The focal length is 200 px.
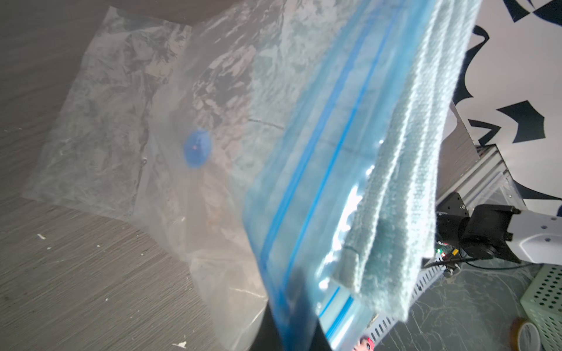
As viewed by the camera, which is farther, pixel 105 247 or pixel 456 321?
pixel 456 321

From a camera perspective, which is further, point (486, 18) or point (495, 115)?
point (495, 115)

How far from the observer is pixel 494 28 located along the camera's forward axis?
450 millimetres

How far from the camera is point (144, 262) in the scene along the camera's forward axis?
0.991ft

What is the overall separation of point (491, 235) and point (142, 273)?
568 millimetres

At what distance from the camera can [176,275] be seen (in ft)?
1.02

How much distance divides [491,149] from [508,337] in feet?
1.47

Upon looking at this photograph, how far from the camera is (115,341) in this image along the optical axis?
0.28 metres

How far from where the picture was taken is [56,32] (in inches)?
11.82

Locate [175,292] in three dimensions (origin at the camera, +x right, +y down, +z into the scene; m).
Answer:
(-0.175, 0.181, 0.309)

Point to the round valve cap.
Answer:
(197, 148)

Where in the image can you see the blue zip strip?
(332, 163)

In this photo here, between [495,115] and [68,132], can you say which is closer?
[68,132]

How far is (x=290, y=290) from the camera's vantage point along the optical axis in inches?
3.03

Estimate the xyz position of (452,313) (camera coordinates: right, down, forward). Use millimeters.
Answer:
(375, 308, 445)

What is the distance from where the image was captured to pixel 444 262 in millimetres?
442

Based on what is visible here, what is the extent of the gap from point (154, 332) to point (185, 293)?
61 mm

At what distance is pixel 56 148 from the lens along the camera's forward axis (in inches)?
11.21

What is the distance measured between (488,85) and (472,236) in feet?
1.29
